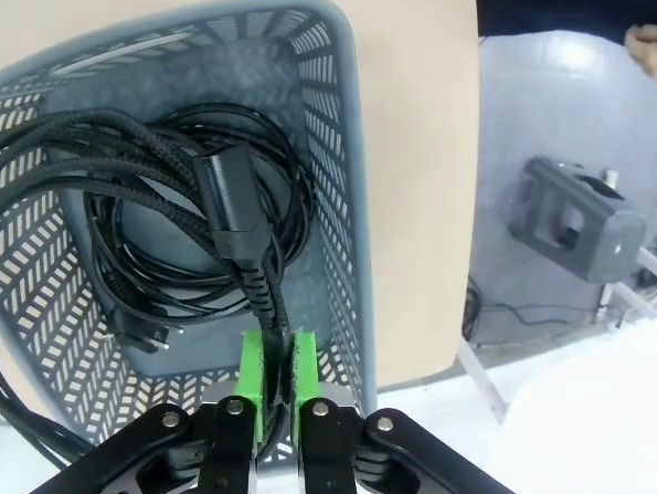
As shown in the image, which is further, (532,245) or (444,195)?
(532,245)

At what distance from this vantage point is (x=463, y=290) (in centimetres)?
38.0

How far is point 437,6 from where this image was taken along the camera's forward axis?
0.841ft

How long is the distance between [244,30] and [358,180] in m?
0.112

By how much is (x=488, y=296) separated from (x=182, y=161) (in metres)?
1.559

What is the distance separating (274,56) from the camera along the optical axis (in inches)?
10.02

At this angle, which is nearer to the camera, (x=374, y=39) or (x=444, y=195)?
(x=374, y=39)

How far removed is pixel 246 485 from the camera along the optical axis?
0.238ft

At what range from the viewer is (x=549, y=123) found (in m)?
1.207

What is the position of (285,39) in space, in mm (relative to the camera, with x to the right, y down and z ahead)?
(-29, -142, 250)

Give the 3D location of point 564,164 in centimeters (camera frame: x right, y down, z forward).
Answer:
(86.0, -30.2, 127.0)

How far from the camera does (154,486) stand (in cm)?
8.4

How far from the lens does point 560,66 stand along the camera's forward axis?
3.682ft

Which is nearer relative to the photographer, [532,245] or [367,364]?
[367,364]

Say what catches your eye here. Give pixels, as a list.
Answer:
- black braided cable (133,154)

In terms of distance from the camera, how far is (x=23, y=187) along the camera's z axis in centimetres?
11.0

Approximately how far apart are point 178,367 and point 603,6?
2.339ft

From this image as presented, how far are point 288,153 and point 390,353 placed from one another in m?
0.232
